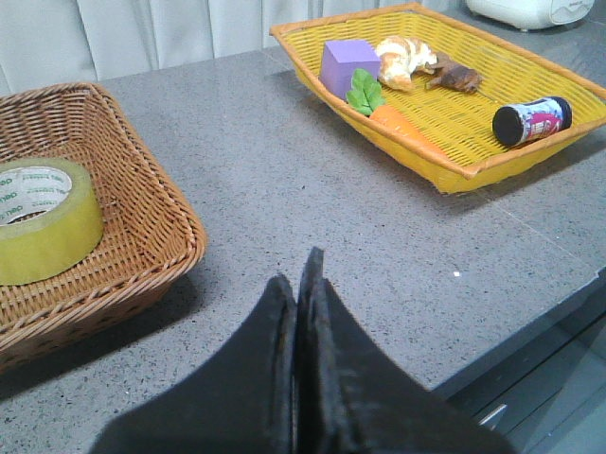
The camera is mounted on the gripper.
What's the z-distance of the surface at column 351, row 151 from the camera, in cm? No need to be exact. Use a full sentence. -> From the lens, the surface at column 351, row 151 is about 56 centimetres away.
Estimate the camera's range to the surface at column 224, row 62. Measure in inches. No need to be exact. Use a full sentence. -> Relative to the camera, the surface at column 224, row 62 sits at a depth of 30 inches.
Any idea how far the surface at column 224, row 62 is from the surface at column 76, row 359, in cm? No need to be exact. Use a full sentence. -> The surface at column 224, row 62 and the surface at column 76, row 359 are 55 centimetres apart.
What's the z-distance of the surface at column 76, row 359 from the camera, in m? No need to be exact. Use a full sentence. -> The surface at column 76, row 359 sits 0.33 metres from the camera.
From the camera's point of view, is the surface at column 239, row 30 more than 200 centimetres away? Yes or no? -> no
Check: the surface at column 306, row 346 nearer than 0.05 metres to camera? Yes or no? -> no
